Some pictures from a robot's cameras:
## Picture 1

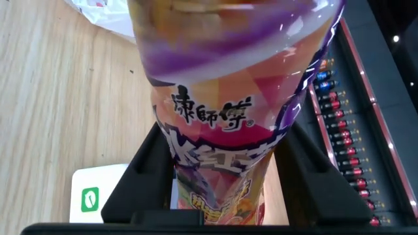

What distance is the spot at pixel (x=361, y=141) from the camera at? approximately 2.03 meters
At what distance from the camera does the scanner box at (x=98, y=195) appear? approximately 0.18 meters
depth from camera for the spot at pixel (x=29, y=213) approximately 0.14 meters
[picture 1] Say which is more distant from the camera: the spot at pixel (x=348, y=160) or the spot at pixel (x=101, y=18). the spot at pixel (x=348, y=160)
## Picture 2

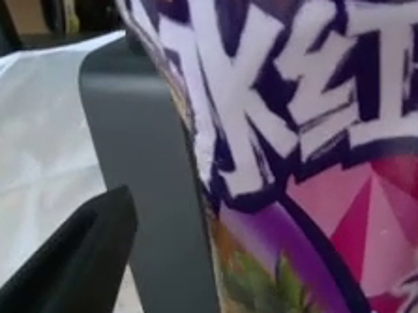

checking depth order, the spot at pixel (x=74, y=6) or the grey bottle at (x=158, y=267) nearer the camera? the grey bottle at (x=158, y=267)
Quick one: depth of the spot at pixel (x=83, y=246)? approximately 0.11 meters
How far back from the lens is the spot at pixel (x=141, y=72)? approximately 0.15 meters
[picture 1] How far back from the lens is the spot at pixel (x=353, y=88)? approximately 2.18 meters
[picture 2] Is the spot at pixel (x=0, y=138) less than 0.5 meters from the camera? yes
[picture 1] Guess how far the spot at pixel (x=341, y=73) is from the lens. approximately 2.25 meters
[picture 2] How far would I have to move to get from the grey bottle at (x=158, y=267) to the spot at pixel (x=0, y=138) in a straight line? approximately 0.09 meters
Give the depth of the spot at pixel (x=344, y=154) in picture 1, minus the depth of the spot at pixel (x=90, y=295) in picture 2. 1.93 meters
